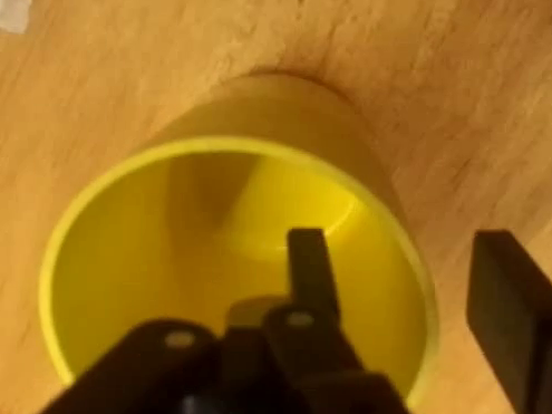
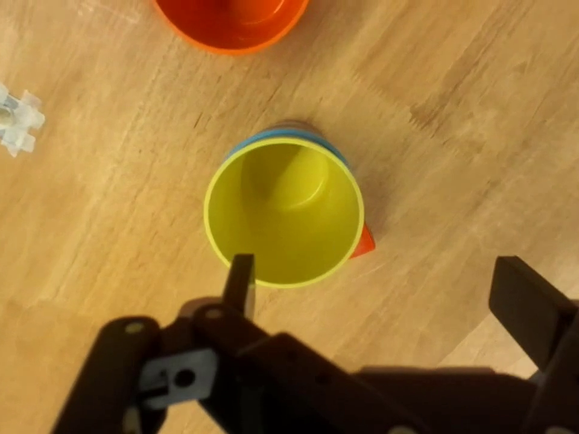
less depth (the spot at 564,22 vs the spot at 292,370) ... the spot at 292,370
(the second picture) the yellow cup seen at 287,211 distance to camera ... 12.4 in
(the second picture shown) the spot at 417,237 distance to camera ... 13.0 in
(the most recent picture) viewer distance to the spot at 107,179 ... 12.7 in
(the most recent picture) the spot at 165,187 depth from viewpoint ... 12.7 in
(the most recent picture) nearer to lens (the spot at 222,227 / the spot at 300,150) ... the spot at 222,227
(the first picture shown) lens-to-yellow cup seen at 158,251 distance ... 8.5 in
